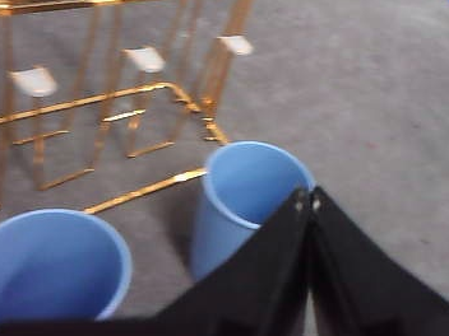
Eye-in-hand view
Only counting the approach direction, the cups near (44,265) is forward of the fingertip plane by 17.8 cm.
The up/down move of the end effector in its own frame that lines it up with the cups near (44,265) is 15.1 cm down.
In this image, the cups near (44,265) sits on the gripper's left.
